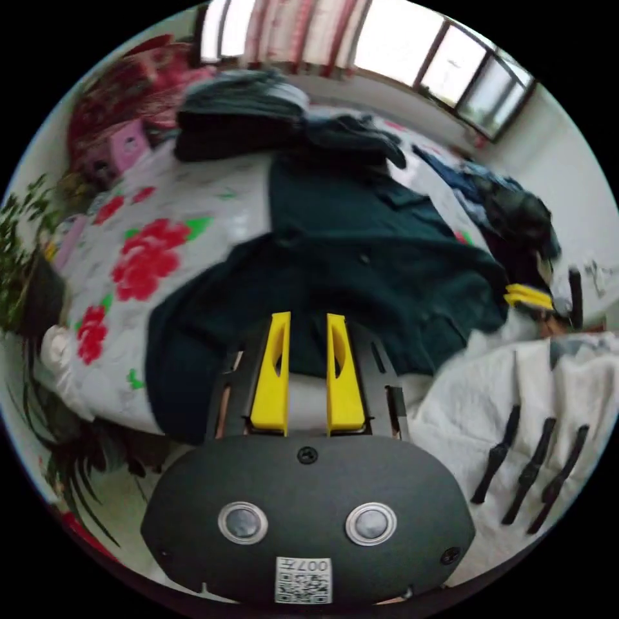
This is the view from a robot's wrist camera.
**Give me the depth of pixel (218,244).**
Estimated at 32.0 centimeters.

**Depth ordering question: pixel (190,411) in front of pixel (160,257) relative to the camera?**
Yes.

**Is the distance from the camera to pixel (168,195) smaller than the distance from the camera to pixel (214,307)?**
No.

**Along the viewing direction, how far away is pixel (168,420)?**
Depth: 20.7 centimeters.

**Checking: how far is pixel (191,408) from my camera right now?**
Around 22.0 centimeters.

